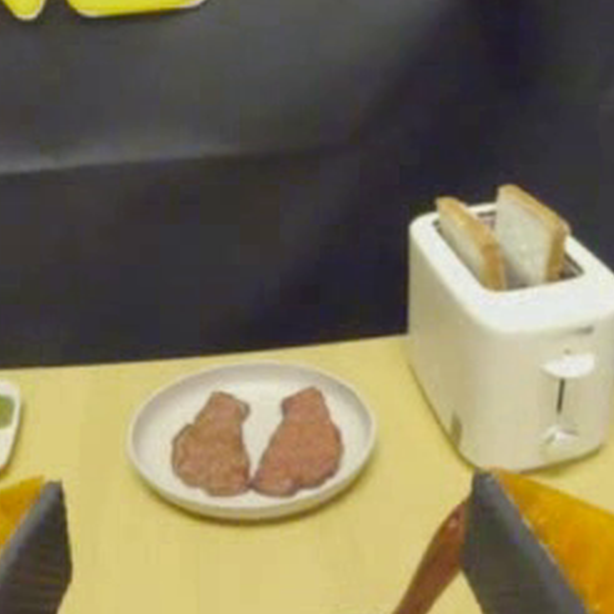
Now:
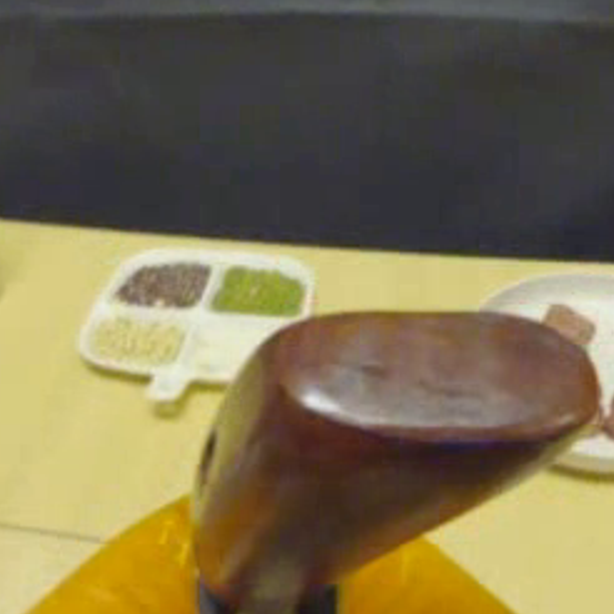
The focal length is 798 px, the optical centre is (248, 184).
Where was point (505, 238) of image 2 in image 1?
[188, 339]
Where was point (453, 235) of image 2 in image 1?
[149, 339]
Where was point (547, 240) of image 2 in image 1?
[227, 336]
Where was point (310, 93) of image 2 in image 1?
[5, 236]
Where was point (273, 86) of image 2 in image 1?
out of view
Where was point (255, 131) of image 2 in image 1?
out of view
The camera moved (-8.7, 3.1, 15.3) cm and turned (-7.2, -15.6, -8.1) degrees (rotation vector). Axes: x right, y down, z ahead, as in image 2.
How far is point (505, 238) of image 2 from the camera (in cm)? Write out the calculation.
Same point in image 1: (188, 339)
Lens distortion: too large to triangulate
Estimated depth ≈ 76.4 cm
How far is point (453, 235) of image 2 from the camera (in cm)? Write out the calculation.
Same point in image 1: (149, 339)
Lens distortion: too large to triangulate
Estimated depth ≈ 77.4 cm
